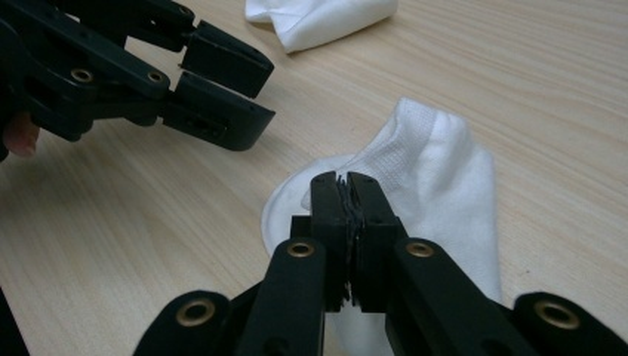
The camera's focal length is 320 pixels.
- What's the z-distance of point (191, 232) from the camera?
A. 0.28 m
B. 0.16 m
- B. 0.16 m
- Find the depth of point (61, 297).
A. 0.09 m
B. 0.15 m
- B. 0.15 m
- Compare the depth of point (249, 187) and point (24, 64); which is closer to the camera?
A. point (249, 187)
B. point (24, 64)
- B. point (24, 64)
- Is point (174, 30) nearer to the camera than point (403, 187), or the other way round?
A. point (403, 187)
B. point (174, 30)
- A. point (403, 187)
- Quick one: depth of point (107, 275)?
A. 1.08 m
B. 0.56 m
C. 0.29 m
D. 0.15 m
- D. 0.15 m
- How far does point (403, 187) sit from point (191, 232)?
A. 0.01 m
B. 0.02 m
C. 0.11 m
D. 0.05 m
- C. 0.11 m
